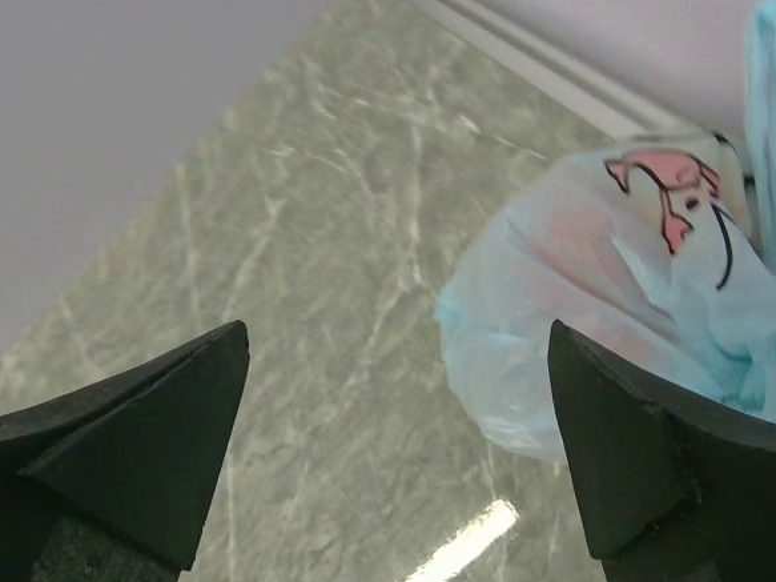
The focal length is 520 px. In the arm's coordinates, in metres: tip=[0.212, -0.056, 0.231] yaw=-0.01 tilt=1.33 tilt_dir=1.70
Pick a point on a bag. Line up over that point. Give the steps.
Bag: pixel (626, 245)
Spot straight below the gripper: (517, 399)
Error right in the image ≈ 0.056 m
Error up in the image ≈ 0.062 m
Image right, in the arm's axes = (cos(yaw), sin(yaw)) = (cos(-0.01), sin(-0.01)) = (1.000, -0.010)
Image up, in the arm's axes = (-sin(yaw), cos(yaw)) = (0.010, 1.000)
Move = error right * image right + error up * image up = 0.056 * (1.000, -0.010) + 0.062 * (0.010, 1.000) = (0.057, 0.061) m
Target = tip + move = (0.212, -0.056) + (0.057, 0.061) = (0.269, 0.005) m
Length of the move = sqrt(0.057^2 + 0.061^2) = 0.083 m
Lined up before moving (within 0.02 m)? 0.083 >= 0.02, so no
